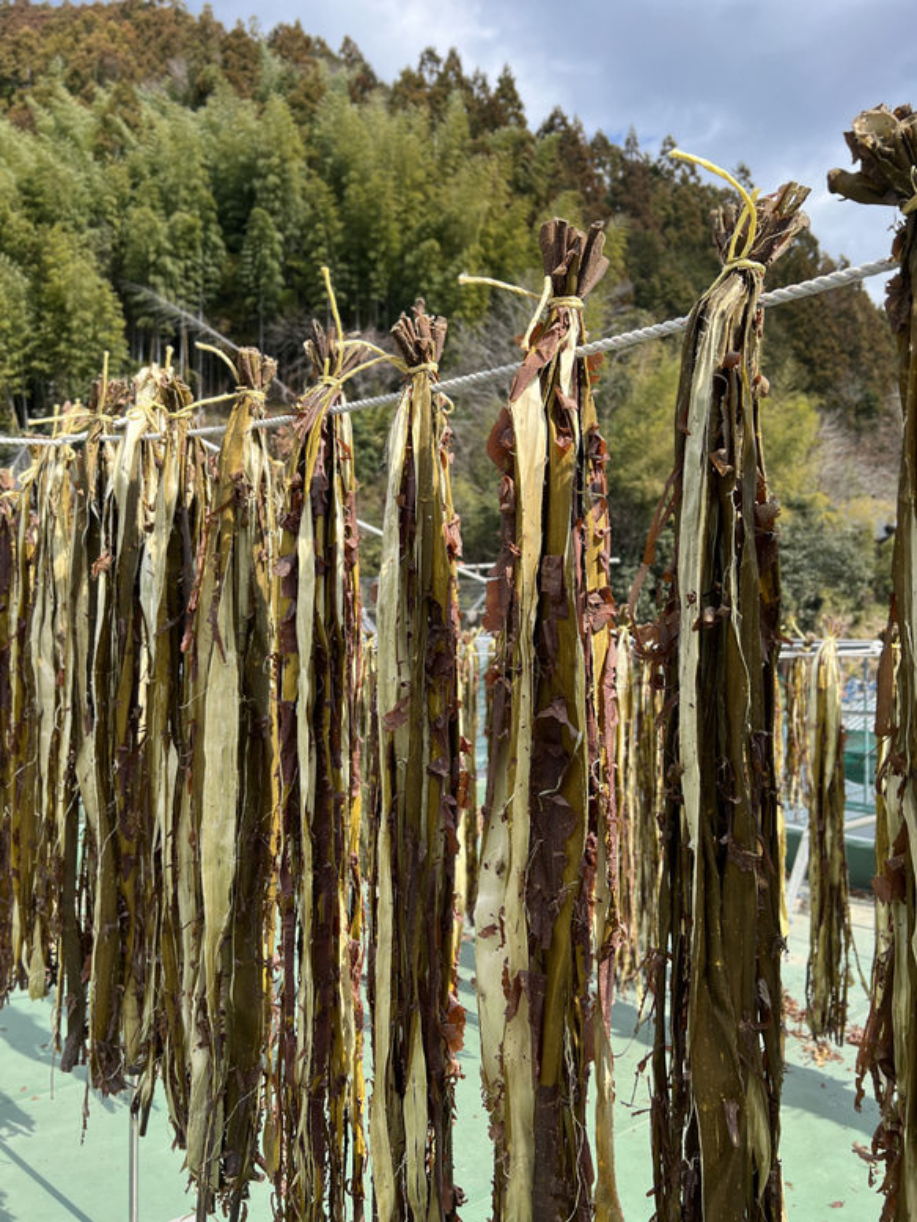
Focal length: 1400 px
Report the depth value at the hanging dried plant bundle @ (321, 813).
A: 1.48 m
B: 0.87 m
A: 1.48 m
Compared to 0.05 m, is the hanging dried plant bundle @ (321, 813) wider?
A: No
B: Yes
B: Yes
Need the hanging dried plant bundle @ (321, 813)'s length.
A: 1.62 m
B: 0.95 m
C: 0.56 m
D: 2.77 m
B: 0.95 m
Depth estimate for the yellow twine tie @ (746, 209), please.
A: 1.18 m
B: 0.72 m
A: 1.18 m
